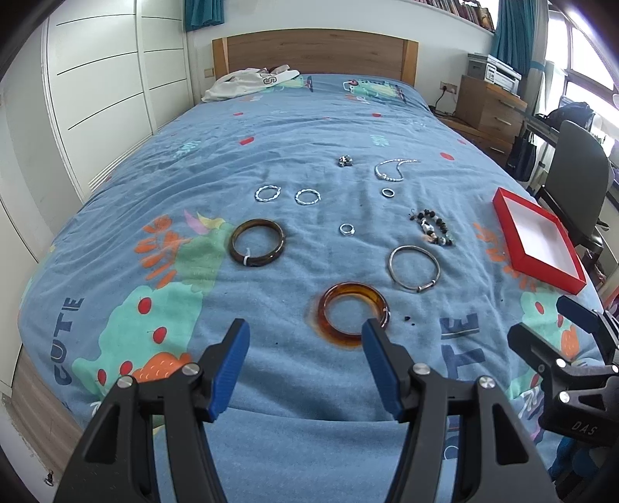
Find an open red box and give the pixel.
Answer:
[537, 243]

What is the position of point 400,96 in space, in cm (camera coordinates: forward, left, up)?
(109.8, -56.4, 98.4)

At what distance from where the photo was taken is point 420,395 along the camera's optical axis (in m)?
0.063

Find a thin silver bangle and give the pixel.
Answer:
(414, 267)

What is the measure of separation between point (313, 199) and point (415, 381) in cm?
32.9

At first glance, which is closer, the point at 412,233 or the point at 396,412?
the point at 396,412

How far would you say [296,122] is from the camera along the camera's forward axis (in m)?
0.650

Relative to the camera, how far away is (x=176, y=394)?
6.0 centimetres

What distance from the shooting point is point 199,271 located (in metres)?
0.280

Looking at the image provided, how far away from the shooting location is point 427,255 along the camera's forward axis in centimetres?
29.0

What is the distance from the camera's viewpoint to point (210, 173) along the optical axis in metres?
0.419

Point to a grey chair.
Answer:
[580, 178]

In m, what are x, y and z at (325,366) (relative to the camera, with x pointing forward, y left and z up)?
(0.204, -0.018, -0.098)

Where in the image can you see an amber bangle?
(352, 313)

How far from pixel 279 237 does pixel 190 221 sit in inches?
5.95

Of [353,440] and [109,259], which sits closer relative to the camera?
[353,440]

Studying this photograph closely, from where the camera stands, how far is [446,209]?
354mm

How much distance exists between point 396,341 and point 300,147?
44.3 cm

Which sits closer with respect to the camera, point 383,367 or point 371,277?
point 383,367

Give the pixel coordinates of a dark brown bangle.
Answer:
[257,247]

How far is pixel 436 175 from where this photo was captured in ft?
1.447

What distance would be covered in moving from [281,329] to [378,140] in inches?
22.19
